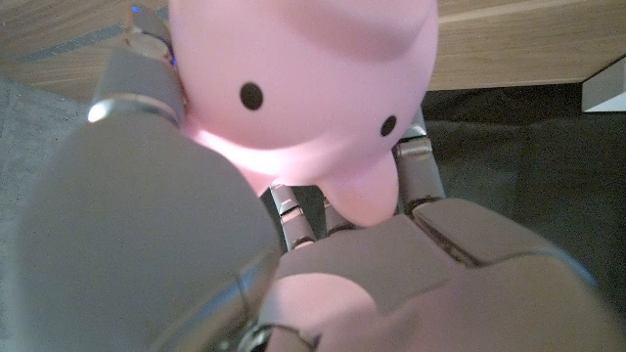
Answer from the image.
Say how far the point at (495, 198) is from the point at (555, 27).
[A] 733 mm
[B] 212 mm
[C] 1362 mm
[D] 395 mm
B
Along the viewing direction, how far away is the point at (100, 46)?
[A] 397 mm
[B] 108 mm
[C] 207 mm
[D] 761 mm
A
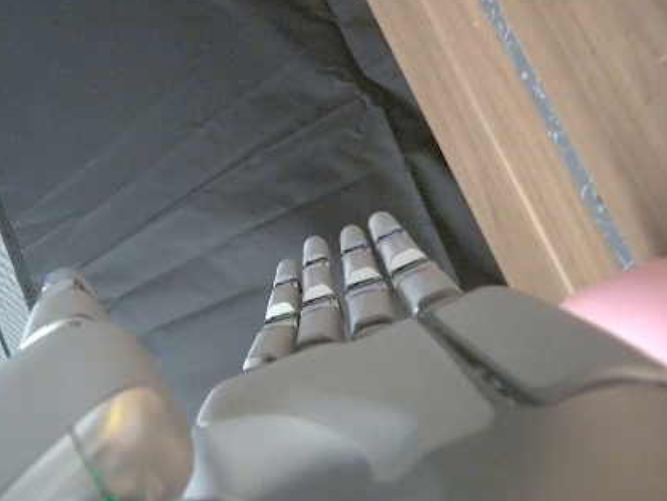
Say how far the point at (459, 194) is from the point at (162, 234).
[A] 951 mm
[B] 489 mm
[C] 252 mm
B
Along the viewing direction, how far away is the point at (239, 341)?
[A] 601 mm
[B] 306 mm
[C] 2309 mm
[D] 1178 mm
A
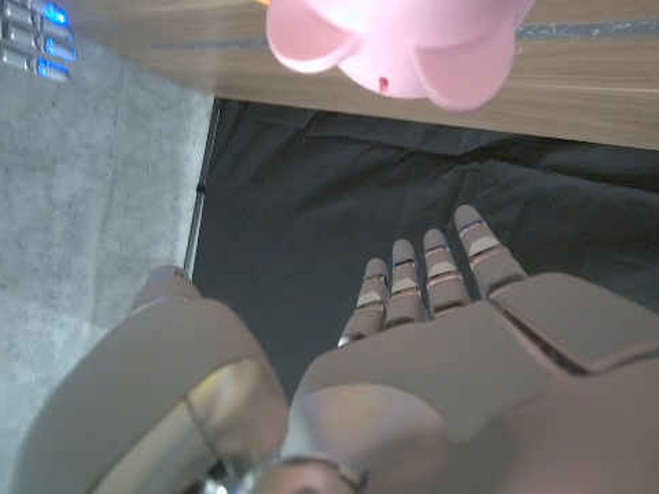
Say how far the point at (623, 242) is from the point at (475, 122).
[A] 682 mm
[B] 275 mm
[C] 433 mm
[D] 174 mm
B
Along the viewing direction, how far away is the point at (76, 283)?
[A] 1745 mm
[B] 837 mm
B
